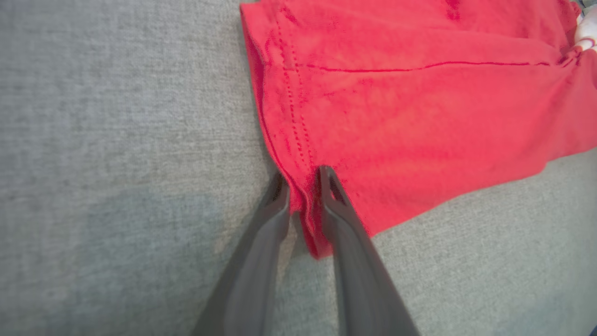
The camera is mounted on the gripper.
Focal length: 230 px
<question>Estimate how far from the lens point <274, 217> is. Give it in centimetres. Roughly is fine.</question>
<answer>It's about 7 centimetres away.</answer>
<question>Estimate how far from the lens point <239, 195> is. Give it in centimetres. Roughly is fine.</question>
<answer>It's about 8 centimetres away.</answer>
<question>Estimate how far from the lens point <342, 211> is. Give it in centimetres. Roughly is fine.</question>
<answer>It's about 8 centimetres away.</answer>
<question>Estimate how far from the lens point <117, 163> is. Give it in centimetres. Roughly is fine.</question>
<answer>It's about 7 centimetres away.</answer>
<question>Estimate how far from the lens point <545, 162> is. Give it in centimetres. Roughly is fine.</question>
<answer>It's about 16 centimetres away.</answer>
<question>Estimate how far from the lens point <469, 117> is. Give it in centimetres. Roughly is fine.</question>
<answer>It's about 13 centimetres away.</answer>
